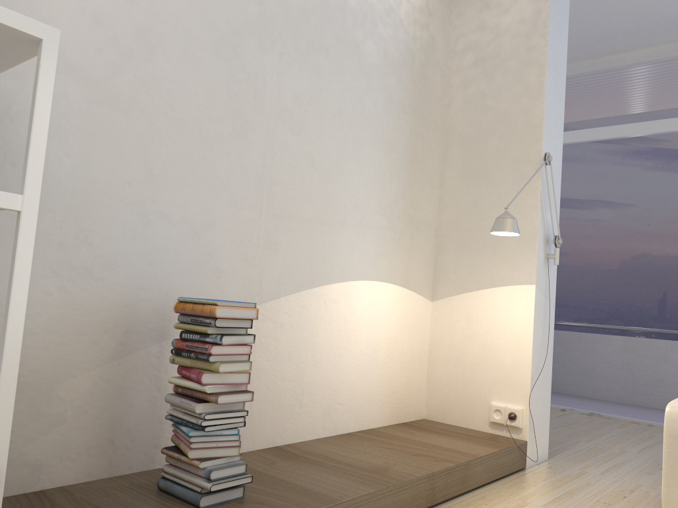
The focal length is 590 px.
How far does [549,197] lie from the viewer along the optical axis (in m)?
3.59

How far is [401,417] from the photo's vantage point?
3709 mm

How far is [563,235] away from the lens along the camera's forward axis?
32.8ft

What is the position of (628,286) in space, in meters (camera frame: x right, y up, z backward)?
(4.90, -0.54, -9.93)

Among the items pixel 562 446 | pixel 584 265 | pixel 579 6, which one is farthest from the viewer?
pixel 584 265

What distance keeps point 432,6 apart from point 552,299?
83.2 inches

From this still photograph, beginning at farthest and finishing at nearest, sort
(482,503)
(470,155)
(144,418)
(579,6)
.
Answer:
(579,6)
(470,155)
(482,503)
(144,418)

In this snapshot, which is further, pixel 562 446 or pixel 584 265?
pixel 584 265

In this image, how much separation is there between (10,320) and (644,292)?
10.3m

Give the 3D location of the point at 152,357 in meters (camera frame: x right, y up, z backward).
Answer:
(-0.74, -0.41, -2.34)

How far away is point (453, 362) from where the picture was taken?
3.83 m

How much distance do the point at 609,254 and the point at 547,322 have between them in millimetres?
7084

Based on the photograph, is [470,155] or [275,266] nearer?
[275,266]

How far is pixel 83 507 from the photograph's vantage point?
1888mm

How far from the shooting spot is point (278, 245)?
9.41ft

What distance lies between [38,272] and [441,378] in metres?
2.64

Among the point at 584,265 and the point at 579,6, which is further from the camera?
the point at 584,265

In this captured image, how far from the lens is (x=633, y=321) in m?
9.88

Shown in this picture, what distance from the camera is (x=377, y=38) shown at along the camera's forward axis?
3.48 meters

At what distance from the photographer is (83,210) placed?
6.95ft

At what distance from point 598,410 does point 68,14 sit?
5684 mm

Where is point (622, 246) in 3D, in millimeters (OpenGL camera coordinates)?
(4814, 129, -9986)

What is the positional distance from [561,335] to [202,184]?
18.7ft
